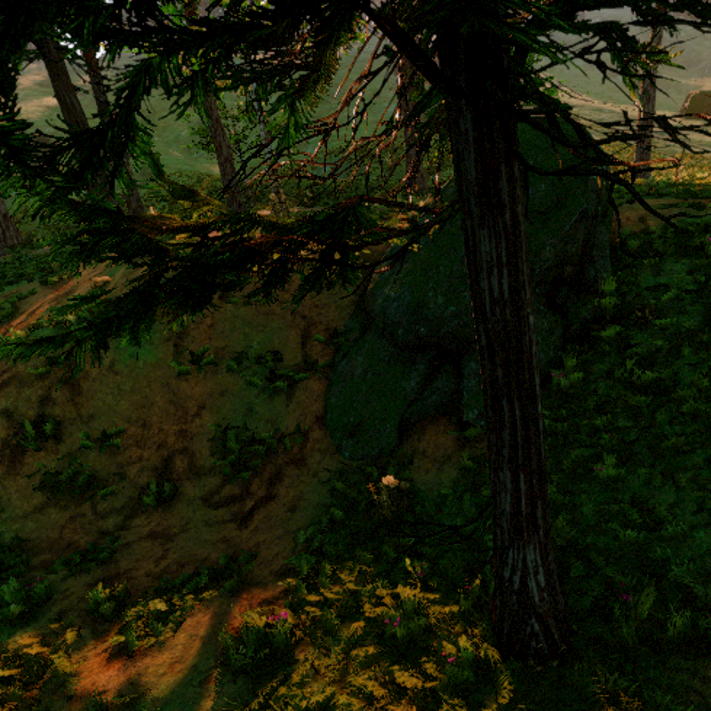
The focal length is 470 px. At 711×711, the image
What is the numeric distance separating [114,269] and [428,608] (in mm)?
10410

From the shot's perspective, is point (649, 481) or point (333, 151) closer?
point (649, 481)

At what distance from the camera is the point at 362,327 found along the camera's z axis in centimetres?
887

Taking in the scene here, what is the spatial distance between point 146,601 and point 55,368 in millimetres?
5390

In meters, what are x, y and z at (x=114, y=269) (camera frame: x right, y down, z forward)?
(-5.57, -1.92, 11.50)

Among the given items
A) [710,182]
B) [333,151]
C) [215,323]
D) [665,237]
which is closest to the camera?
[665,237]

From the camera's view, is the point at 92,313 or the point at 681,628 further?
the point at 92,313

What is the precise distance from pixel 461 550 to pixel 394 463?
2001mm

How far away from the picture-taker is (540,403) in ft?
11.0

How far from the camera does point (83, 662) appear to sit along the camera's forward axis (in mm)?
4834

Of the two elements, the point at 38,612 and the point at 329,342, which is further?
the point at 329,342

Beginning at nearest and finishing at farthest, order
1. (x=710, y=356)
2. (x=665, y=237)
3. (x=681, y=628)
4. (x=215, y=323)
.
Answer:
(x=681, y=628)
(x=710, y=356)
(x=665, y=237)
(x=215, y=323)

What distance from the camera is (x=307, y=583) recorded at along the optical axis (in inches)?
212

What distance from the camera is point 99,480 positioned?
8299mm

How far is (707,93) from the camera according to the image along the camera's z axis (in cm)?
4118

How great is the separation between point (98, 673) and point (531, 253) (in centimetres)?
749

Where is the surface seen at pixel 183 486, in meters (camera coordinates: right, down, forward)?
(-2.93, 2.29, 8.06)

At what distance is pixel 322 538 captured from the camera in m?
6.24

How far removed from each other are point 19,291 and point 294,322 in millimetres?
8908

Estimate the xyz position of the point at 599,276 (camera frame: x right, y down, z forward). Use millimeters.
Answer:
(3818, -1196, 7125)

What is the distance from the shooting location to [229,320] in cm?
947

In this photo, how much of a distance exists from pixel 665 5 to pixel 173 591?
752 cm

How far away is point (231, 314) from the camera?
9.52 meters
